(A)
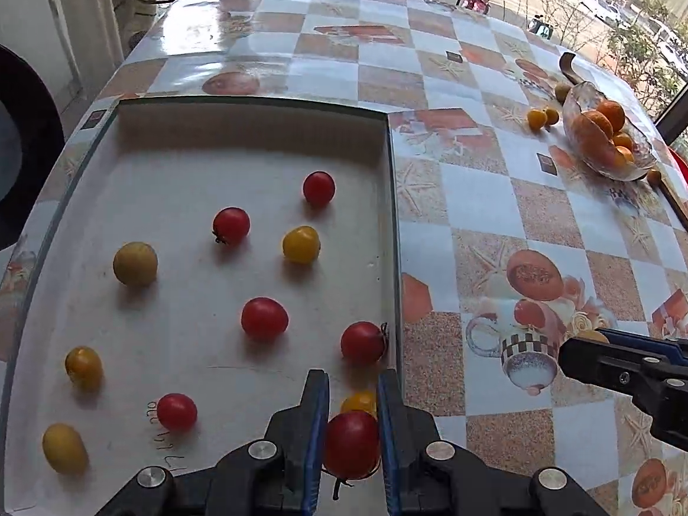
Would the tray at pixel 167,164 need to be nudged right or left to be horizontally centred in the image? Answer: Right
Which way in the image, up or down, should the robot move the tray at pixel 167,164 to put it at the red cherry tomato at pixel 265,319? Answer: Down
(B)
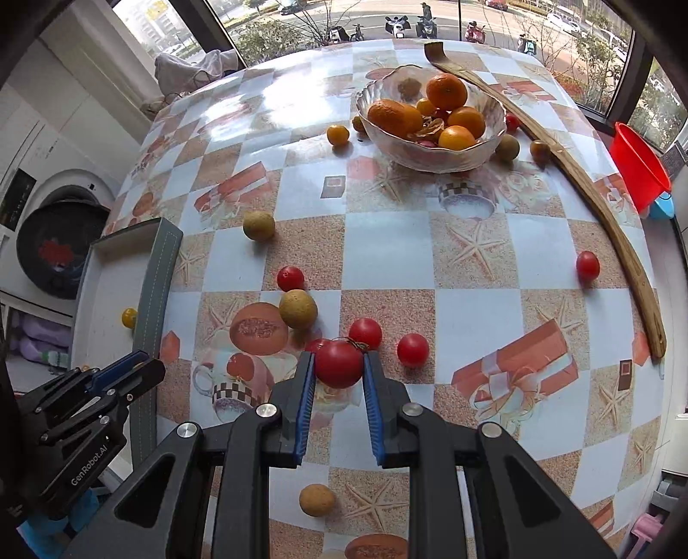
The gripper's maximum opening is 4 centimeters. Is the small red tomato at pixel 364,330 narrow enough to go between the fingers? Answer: Yes
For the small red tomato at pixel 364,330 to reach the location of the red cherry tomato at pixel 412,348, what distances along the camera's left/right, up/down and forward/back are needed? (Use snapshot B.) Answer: Right by 2.8 centimeters, down by 1.0 centimeters, back by 1.1 centimeters
